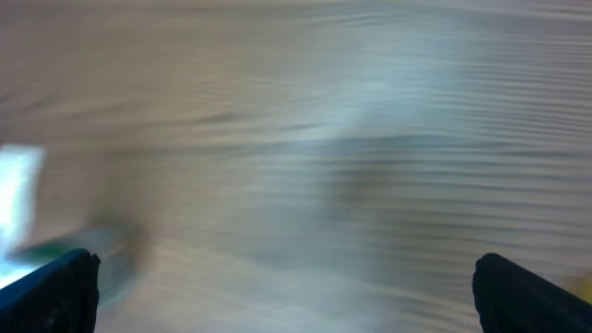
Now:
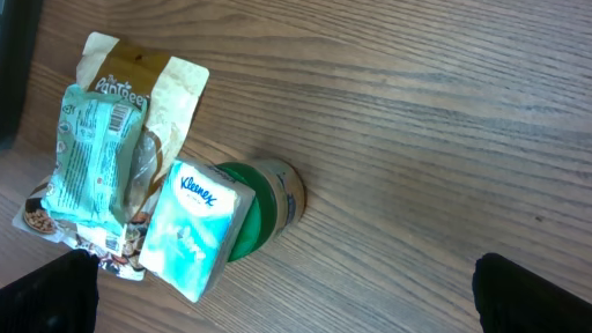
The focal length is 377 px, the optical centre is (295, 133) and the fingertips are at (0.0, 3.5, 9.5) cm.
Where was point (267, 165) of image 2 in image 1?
[91, 237]
